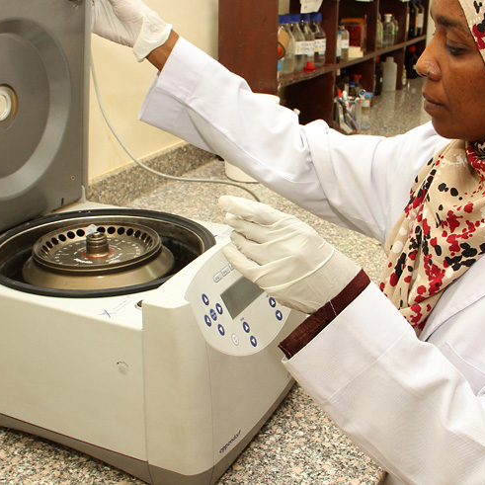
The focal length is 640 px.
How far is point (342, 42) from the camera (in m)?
2.637
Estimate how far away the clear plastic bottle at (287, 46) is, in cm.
218.9
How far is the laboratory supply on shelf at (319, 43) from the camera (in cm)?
235.7
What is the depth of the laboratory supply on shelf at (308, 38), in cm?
228.5
